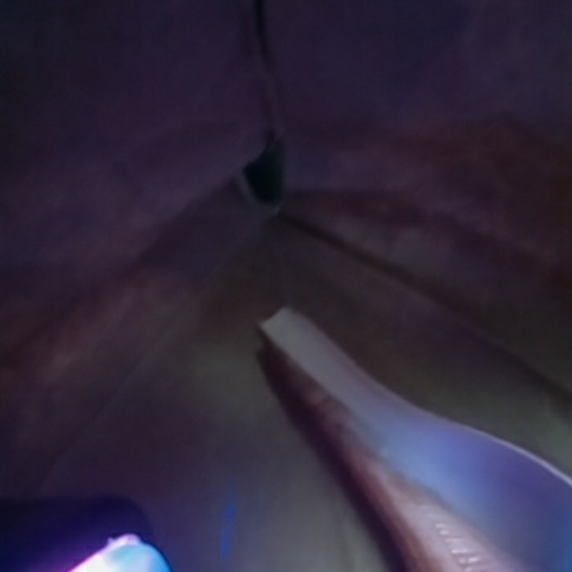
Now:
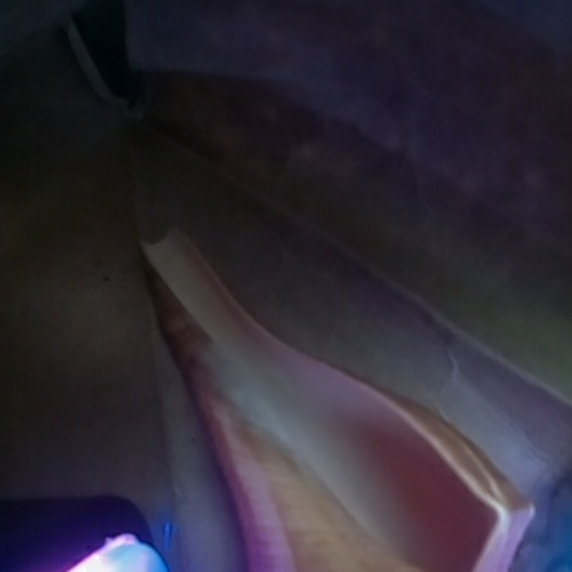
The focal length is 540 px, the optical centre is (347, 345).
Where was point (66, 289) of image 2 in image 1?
[239, 357]
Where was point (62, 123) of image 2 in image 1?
[224, 226]
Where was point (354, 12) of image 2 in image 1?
[455, 142]
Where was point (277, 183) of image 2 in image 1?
[391, 261]
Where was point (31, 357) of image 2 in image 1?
[219, 411]
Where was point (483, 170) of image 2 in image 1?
[559, 244]
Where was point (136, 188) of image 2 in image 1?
[282, 273]
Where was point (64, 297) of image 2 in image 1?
[238, 364]
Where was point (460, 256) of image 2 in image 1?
[542, 312]
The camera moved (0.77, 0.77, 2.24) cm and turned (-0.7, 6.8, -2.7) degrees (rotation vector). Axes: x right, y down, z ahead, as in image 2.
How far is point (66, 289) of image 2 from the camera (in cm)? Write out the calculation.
Same point in image 1: (239, 357)
Lens distortion: too large to triangulate
Depth ≈ 7.4 cm
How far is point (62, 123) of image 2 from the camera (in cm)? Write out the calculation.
Same point in image 1: (224, 226)
Lens distortion: too large to triangulate
Depth ≈ 7.8 cm
